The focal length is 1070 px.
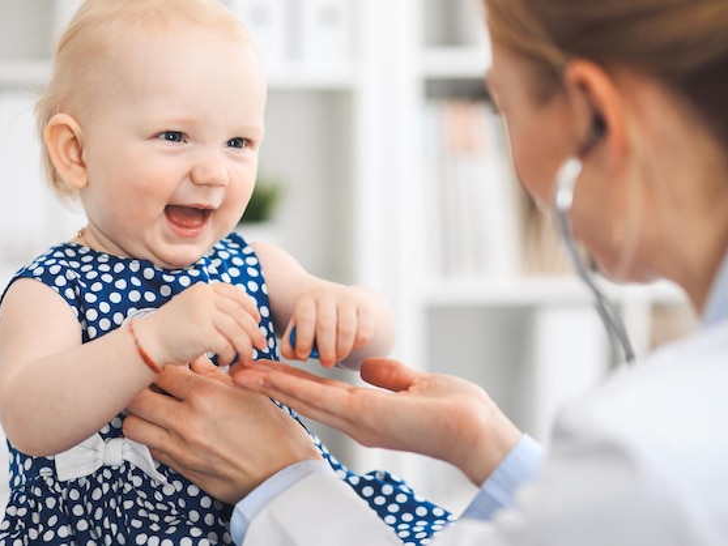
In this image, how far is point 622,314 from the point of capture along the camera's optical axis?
287 centimetres

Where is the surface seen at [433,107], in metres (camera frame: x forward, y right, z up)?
(2.72, 0.18, 0.42)

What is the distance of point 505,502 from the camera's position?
924 mm

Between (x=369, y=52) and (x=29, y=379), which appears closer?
(x=29, y=379)

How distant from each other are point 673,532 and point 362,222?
2103 millimetres

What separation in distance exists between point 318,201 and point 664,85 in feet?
7.54

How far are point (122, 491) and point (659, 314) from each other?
2.15 meters

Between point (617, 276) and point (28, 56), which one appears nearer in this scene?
point (617, 276)

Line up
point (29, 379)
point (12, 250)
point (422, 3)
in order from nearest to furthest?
1. point (29, 379)
2. point (12, 250)
3. point (422, 3)

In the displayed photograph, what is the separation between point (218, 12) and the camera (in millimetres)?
1129

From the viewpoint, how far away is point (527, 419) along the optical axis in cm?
293

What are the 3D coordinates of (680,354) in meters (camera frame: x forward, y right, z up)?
(0.68, 0.20, -0.05)

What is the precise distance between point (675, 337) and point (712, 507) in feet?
7.67

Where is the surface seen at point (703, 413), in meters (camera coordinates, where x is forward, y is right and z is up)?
(0.63, 0.20, -0.08)

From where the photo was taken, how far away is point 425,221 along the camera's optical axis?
273 centimetres

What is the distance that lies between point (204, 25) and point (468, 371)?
214 centimetres

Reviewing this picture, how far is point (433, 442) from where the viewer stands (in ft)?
3.11

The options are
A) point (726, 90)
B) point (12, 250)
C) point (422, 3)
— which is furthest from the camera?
point (422, 3)

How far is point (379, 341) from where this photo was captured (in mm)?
1169

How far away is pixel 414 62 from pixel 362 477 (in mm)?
1702

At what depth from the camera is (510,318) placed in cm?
312

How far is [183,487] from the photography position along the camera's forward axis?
1.04 meters
